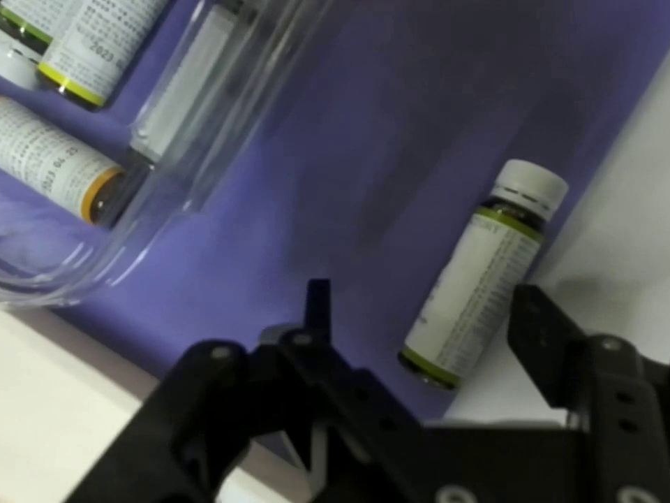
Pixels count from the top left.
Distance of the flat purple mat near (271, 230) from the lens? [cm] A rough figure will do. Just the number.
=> 19
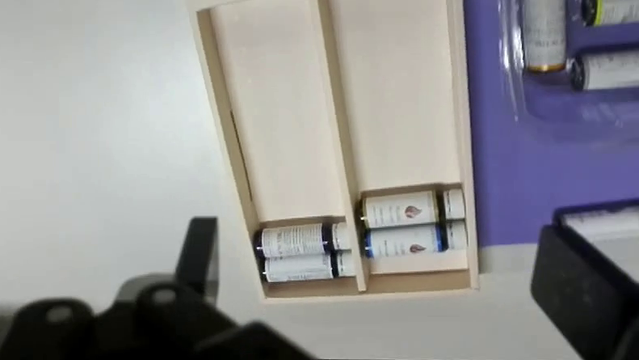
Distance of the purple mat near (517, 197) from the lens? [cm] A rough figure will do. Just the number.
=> 47
